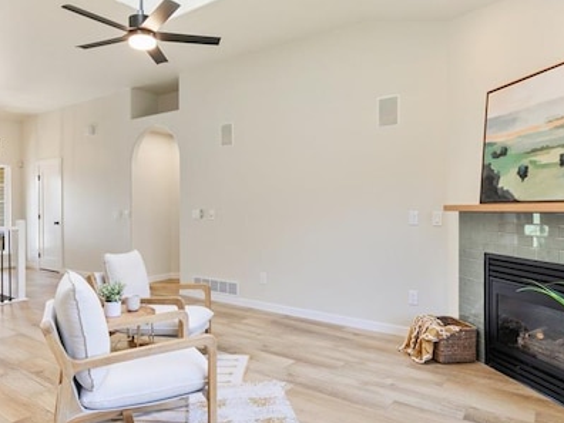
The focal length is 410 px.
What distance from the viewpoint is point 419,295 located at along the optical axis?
399 centimetres

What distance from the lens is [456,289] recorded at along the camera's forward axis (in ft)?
12.5

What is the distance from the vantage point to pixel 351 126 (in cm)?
431

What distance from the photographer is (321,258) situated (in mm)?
4499

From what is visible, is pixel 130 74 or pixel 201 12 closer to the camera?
pixel 201 12

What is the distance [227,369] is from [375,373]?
1.12m

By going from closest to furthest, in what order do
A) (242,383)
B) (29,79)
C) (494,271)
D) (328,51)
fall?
(242,383), (494,271), (328,51), (29,79)

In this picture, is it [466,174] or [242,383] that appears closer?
[242,383]

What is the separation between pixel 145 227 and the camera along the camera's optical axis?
6.62m

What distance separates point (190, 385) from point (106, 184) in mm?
5540

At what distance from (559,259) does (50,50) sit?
5.37 metres

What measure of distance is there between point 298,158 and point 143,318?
2.67m

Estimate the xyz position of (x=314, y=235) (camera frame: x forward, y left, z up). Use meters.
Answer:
(4.54, -0.33, -0.27)

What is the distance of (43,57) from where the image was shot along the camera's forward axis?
481 centimetres

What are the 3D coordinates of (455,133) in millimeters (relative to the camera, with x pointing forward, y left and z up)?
(3821, -1536, 704)

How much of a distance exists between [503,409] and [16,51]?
5.82 meters

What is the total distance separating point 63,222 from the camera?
7.45 m

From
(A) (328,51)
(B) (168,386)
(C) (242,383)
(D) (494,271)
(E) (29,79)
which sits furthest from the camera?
(E) (29,79)

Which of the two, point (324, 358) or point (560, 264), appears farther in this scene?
point (324, 358)

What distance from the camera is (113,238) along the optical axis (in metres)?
6.64

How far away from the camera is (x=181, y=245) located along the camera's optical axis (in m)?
5.69

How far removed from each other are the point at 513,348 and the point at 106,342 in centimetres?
294

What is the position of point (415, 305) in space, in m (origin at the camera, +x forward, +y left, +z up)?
(4.00, -1.24, -0.89)
